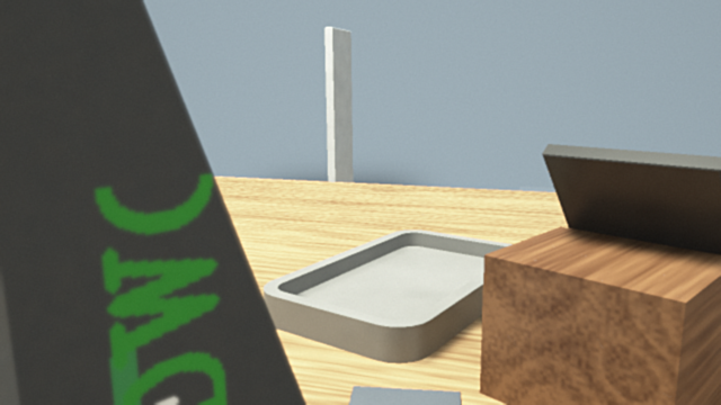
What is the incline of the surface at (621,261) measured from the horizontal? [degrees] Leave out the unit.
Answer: 0
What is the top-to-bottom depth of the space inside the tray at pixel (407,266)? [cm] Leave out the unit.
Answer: 1.1
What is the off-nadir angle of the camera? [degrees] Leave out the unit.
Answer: 78
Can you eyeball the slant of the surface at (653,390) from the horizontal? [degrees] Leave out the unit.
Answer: 90
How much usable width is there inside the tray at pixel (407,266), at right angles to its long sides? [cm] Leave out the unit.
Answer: 9.1
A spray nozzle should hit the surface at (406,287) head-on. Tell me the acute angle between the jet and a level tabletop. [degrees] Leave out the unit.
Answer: 90
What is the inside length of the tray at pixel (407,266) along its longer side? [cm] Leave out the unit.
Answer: 15.7
